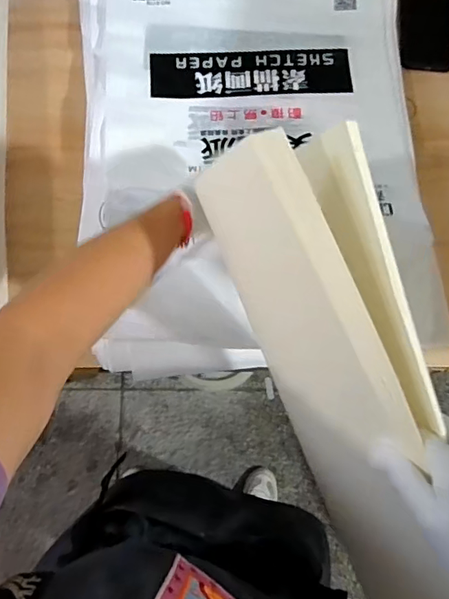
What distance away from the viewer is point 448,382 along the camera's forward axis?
1472 millimetres

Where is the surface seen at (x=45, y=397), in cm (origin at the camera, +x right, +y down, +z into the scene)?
(-13.2, 7.2, 35.3)

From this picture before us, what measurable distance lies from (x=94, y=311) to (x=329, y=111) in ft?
1.491

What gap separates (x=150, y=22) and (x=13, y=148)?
0.266 m

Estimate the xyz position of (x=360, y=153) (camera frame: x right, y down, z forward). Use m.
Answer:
(0.088, -0.095, 0.314)

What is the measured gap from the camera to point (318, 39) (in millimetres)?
691

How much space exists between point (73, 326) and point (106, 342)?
20.6 cm

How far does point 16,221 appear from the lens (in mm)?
613

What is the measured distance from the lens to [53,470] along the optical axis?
51.90 inches

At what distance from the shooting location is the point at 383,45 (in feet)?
2.260

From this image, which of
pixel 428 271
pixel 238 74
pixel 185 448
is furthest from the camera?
pixel 185 448

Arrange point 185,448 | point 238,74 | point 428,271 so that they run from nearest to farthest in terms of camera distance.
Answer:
point 428,271 < point 238,74 < point 185,448

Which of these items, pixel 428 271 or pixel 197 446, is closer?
pixel 428 271

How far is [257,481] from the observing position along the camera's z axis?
1.303 metres

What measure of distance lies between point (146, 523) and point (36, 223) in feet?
1.276

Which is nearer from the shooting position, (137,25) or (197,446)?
(137,25)

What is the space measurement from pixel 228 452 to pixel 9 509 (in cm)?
60.7

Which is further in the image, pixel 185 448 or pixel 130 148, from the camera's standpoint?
pixel 185 448

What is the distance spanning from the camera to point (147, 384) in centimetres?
138.7

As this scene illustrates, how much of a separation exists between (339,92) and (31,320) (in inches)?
21.13

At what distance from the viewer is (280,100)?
66.8cm

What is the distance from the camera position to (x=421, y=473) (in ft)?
1.123

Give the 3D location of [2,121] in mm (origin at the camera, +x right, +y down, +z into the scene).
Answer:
(-296, -237, 629)
